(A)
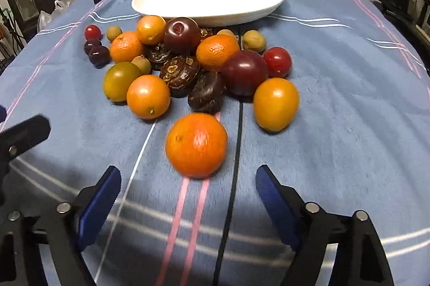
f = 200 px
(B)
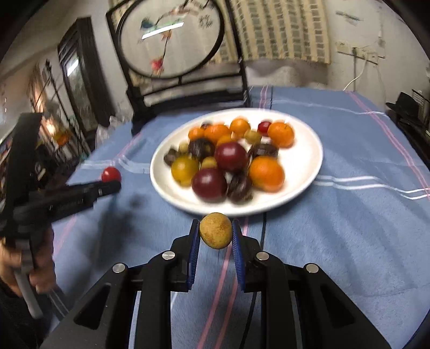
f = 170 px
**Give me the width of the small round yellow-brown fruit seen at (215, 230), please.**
23 mm.

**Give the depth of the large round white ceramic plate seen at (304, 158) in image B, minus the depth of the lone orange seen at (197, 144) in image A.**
92 mm.

